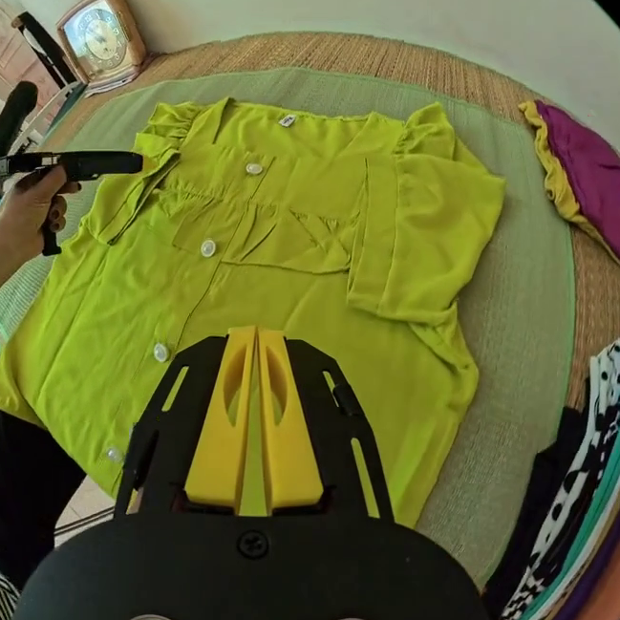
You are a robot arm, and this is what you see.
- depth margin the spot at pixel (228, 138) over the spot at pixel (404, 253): 8.5cm
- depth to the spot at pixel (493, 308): 22.6cm
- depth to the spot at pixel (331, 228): 26.0cm
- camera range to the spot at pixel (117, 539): 3.1cm
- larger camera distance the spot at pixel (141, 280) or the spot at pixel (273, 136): the spot at pixel (273, 136)
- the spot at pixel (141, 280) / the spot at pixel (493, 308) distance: 36.6cm
